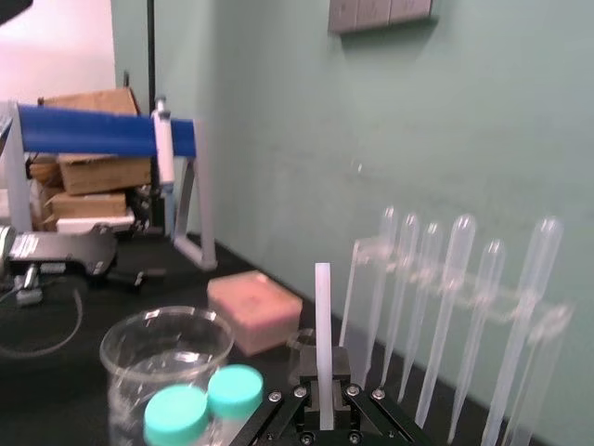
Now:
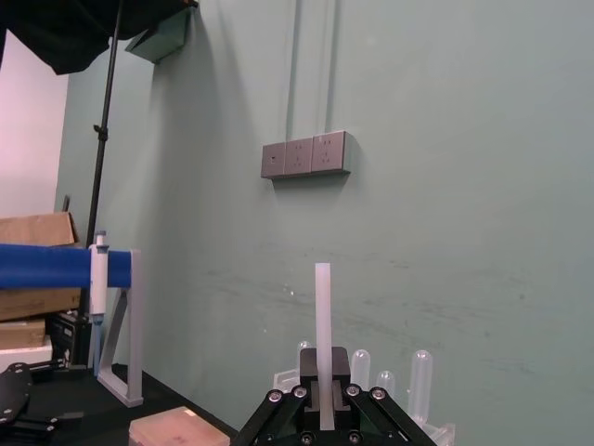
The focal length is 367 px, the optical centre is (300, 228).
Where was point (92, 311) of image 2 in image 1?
[162, 179]
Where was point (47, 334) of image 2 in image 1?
[129, 206]
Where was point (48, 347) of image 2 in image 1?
[131, 218]
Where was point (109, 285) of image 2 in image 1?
[176, 154]
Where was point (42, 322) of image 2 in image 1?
[122, 196]
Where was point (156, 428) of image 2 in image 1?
[232, 288]
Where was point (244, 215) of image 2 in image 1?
[308, 81]
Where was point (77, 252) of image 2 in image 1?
[140, 120]
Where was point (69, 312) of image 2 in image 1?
[144, 187]
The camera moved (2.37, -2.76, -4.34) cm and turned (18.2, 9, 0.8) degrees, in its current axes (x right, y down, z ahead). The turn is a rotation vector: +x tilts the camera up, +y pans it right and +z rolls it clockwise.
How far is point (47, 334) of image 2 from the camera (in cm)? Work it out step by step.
Match in image 1: (129, 206)
Lens distortion: small
Without the rotation = (129, 206) rotated by (-18.2, -9, -0.8) degrees = (45, 332)
Disparity in x = 45 - 47 = -2 px, too small to triangulate
Depth by eye ≈ 171.3 cm
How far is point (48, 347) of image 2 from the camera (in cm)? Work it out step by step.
Match in image 1: (131, 218)
Lens distortion: small
Without the rotation = (131, 218) rotated by (-18.2, -9, -0.8) degrees = (45, 346)
Disparity in x = 45 - 48 = -3 px, too small to triangulate
Depth by eye ≈ 157.9 cm
